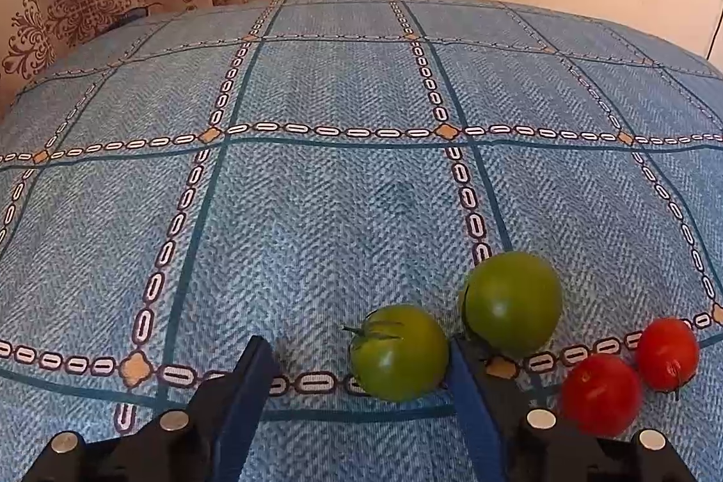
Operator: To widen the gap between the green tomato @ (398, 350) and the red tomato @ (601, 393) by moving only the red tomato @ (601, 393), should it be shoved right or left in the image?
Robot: right
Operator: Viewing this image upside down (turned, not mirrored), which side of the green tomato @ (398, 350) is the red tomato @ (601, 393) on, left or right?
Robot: left
